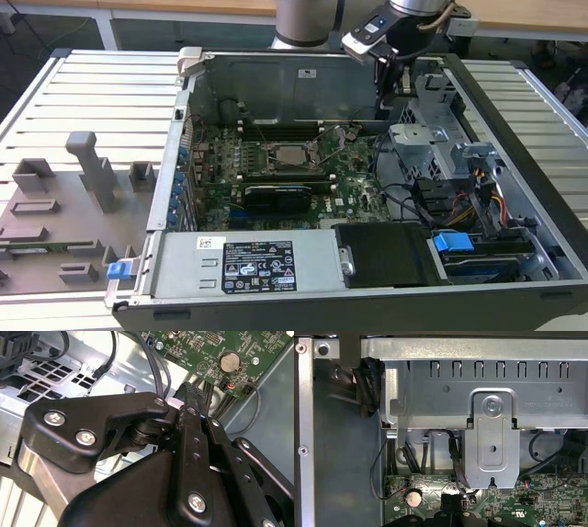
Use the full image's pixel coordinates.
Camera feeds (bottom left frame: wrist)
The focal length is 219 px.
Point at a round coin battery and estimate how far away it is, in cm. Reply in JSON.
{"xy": [229, 361], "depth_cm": 22.1}
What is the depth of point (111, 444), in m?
0.095
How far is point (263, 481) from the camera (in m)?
0.104
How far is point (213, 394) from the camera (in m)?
0.263
